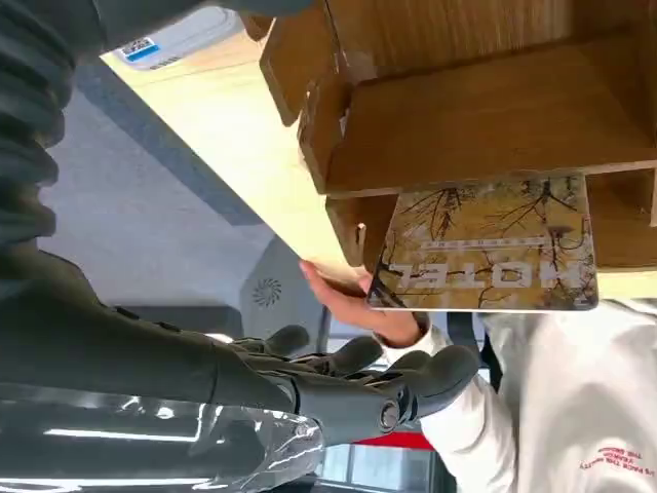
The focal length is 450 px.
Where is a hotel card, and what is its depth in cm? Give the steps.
Position in the image: (486, 240)
Opposite edges: (383, 241), (592, 241)
Size in the image = 592 − 383 = 209 px
Physical size ≈ 5.4 cm
Distance = focal length × physical size ÷ size in the image = 450 × 5.4 ÷ 209 = 11.6 cm
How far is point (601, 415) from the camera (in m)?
0.761
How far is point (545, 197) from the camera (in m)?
0.122
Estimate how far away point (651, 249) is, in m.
0.131
